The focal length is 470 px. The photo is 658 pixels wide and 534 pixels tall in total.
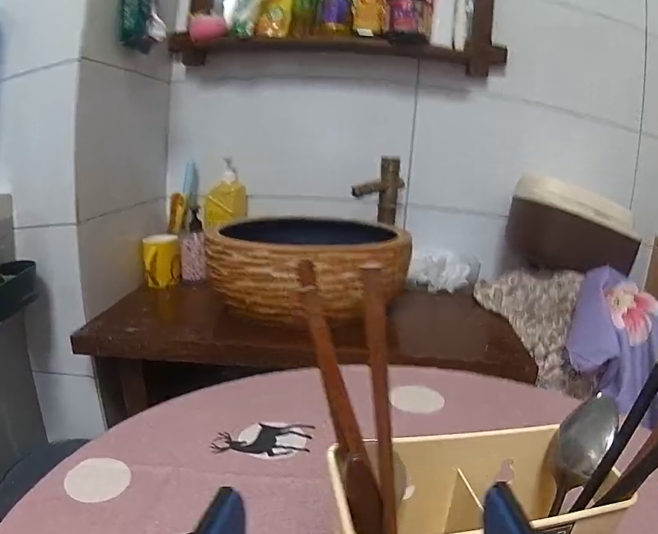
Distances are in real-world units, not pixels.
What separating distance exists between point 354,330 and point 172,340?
299mm

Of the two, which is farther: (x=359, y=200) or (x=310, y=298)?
(x=359, y=200)

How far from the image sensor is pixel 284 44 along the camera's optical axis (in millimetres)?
993

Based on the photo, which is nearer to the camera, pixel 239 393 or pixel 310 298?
pixel 310 298

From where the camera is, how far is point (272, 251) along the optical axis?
0.71 m

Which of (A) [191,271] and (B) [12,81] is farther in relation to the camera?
(A) [191,271]

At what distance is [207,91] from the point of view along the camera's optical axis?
42.96 inches

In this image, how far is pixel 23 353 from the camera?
810 mm

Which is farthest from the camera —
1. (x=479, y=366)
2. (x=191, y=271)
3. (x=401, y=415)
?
(x=191, y=271)

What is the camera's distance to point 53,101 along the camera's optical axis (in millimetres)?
716

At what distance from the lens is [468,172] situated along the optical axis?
1088 millimetres

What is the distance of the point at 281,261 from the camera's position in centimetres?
71.4

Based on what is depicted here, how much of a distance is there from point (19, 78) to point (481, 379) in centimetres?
96.5

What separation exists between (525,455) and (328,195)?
946 millimetres

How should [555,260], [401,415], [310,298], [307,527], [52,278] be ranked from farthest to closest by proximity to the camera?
1. [555,260]
2. [52,278]
3. [401,415]
4. [307,527]
5. [310,298]

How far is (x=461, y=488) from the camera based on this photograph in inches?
8.63

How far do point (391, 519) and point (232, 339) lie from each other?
58.0 cm

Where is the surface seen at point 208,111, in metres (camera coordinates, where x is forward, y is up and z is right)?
(1.102, 0.395, -0.295)

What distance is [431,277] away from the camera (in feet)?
3.46

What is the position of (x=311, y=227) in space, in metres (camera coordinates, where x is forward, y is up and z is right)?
(1.049, 0.088, -0.039)

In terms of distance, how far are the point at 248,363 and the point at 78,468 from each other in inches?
13.70

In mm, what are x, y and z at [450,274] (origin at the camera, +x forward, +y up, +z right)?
(1054, -13, 276)

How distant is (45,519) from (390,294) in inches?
25.26
